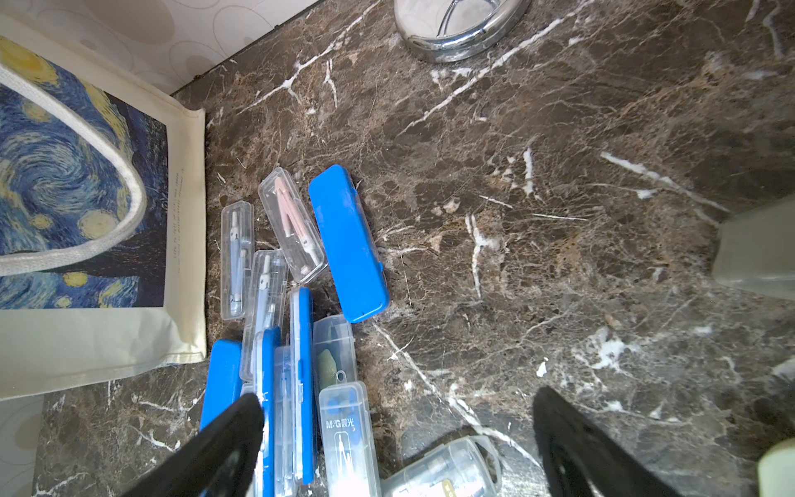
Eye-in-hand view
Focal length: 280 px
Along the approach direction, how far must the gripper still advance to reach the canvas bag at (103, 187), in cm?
21.7 cm.
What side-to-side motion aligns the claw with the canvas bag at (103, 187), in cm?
Left 30.4 cm.
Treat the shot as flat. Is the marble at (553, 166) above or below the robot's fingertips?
Above.
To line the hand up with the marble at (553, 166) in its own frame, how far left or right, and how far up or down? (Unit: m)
Right 0.130 m, up 0.040 m.
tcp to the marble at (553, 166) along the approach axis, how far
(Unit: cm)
17.6 cm.
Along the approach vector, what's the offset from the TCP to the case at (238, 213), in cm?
27.9 cm.
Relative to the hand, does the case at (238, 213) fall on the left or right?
Left.
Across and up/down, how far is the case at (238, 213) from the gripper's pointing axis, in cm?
Left 20.8 cm, down 3.7 cm.
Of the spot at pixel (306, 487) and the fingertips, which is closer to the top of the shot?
The fingertips.
